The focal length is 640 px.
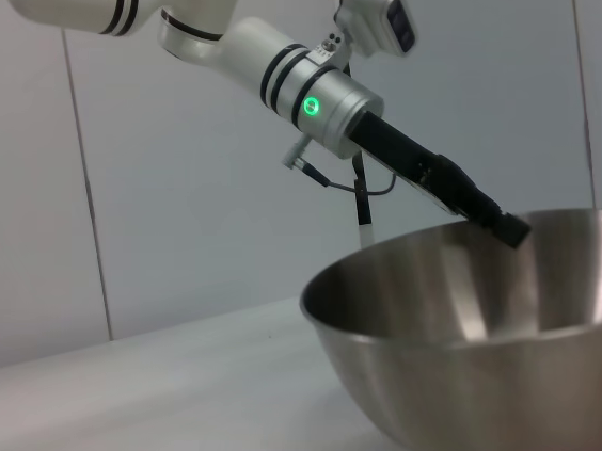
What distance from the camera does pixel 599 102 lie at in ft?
2.116

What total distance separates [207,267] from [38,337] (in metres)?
0.231

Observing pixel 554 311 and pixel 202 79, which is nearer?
pixel 554 311

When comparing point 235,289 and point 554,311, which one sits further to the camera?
point 235,289

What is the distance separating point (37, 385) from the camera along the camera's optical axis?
0.681 meters

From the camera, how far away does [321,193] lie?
100.8 centimetres

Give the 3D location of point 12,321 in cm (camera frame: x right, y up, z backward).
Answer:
(-35.0, -11.7, -80.4)

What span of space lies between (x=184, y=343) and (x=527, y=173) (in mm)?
451

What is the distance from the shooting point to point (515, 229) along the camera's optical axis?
45.0cm

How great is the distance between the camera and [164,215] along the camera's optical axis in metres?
0.890

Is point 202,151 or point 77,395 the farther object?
point 202,151

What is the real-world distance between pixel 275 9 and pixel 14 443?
691 millimetres

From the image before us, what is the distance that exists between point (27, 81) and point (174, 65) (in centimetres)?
18.8

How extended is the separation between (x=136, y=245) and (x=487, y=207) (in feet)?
1.802

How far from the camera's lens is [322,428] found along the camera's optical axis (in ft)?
1.549

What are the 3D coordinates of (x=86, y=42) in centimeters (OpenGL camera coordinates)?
(-27.4, 23.5, -84.0)

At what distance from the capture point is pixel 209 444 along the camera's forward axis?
18.45 inches

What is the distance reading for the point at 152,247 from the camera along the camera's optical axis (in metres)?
0.882

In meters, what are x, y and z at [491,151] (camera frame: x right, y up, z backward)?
(0.232, 0.090, -0.782)

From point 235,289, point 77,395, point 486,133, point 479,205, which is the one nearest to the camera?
point 479,205

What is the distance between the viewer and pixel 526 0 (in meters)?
0.699

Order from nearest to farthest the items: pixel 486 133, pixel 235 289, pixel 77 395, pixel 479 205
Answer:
1. pixel 479 205
2. pixel 77 395
3. pixel 486 133
4. pixel 235 289

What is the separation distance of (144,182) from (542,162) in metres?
0.505
